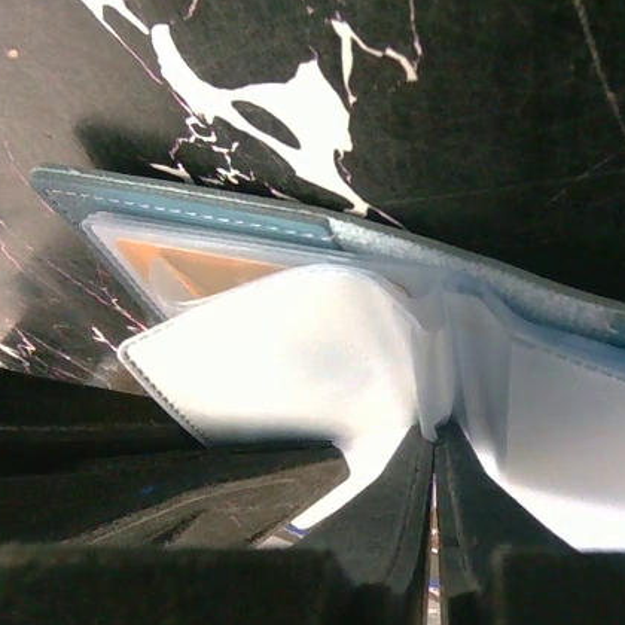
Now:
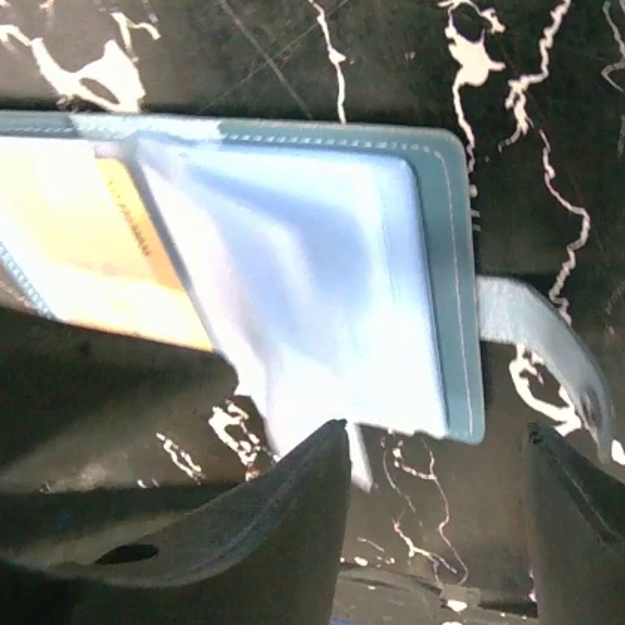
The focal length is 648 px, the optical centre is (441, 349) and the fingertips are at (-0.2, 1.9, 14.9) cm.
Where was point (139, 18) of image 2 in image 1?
[385, 42]
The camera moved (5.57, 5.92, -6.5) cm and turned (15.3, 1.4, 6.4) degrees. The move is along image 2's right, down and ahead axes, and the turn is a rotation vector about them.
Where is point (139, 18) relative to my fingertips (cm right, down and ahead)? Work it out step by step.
In image 1: (385, 42)
Lens distortion: small
Corrected for the turn = (385, 42) rotated by (-15.3, -1.4, -6.4) degrees = (352, 241)
Disparity in y = 241 - 18 = 223 px
Pixels from centre = 241 - 349 = -108 px
Depth = (focal length * move down - pixels from centre * move ahead) / disparity = (648 * 5.92 - (-108) * (-6.5)) / 223 = (3836.16 - 702) / 223 = 3134.16 / 223 = 14.1 cm
Right of the camera: about -6.7 cm
Down from the camera: about -7.3 cm
Offset = (right, down, depth) - fingertips = (-6.7, -7.3, 14.1) - (-0.2, 1.9, 14.9) = (-6.5, -9.2, -0.8) cm
If I closed now, would that point be between the fingertips? no
